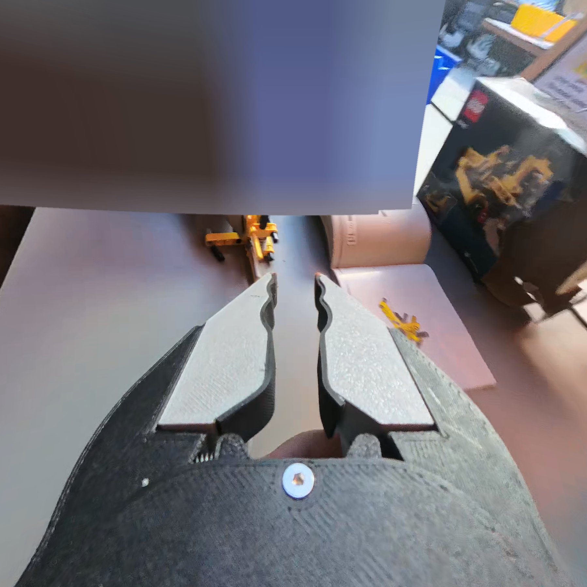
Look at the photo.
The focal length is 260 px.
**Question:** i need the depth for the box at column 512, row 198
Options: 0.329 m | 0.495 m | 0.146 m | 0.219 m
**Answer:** 0.219 m

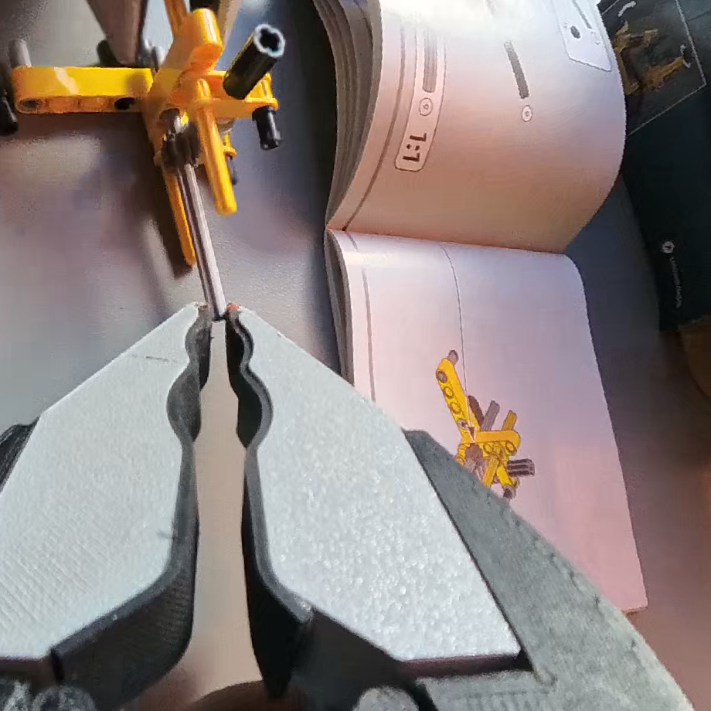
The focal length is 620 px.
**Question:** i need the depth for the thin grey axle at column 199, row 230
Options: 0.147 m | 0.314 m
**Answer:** 0.147 m

